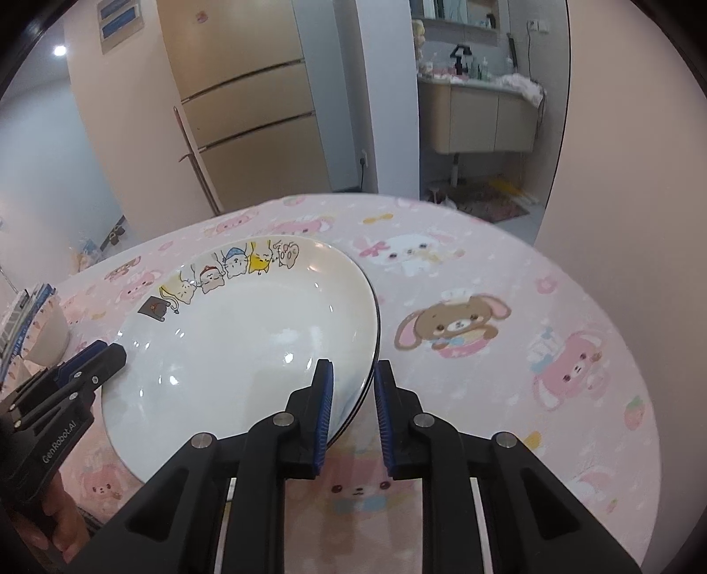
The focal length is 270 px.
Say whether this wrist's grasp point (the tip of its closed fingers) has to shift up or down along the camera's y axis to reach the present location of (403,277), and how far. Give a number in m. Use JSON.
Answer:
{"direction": "up", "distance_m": 0.054}

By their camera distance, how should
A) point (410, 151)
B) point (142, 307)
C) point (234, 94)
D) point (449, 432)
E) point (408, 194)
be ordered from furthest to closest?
point (408, 194) → point (410, 151) → point (234, 94) → point (142, 307) → point (449, 432)

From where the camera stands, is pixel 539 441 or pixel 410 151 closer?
pixel 539 441

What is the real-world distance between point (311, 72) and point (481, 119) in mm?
984

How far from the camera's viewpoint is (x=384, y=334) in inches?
7.88

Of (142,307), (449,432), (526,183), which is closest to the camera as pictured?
(449,432)

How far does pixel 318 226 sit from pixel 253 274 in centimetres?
11.9

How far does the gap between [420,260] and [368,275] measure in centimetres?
5.1

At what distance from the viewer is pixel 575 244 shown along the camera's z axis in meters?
0.299

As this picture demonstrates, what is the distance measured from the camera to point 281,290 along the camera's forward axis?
0.203 m

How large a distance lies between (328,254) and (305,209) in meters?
0.170

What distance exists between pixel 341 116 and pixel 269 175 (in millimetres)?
712

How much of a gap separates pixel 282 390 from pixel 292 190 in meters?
1.160

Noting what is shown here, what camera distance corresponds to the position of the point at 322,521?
117 millimetres

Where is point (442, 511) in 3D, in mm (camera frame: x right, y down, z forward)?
(19, 46, 43)

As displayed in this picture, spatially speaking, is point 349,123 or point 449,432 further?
point 349,123

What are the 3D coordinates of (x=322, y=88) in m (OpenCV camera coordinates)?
(-0.179, -1.219, 1.229)

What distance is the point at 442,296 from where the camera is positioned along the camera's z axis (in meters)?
0.217

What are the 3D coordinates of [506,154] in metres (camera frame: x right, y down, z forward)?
(1.213, -1.131, 1.686)

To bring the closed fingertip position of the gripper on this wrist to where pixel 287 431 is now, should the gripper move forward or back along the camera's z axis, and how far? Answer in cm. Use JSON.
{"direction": "back", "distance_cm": 5.8}

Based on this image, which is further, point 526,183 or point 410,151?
point 526,183

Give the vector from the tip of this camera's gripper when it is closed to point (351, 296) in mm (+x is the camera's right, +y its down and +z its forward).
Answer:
(-2, -37, 47)

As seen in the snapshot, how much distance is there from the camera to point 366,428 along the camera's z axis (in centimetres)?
15.6

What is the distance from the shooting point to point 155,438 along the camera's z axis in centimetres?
12.7

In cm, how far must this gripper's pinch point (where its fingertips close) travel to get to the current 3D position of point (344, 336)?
4.1

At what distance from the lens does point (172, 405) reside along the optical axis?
0.495 ft

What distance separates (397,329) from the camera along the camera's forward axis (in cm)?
20.2
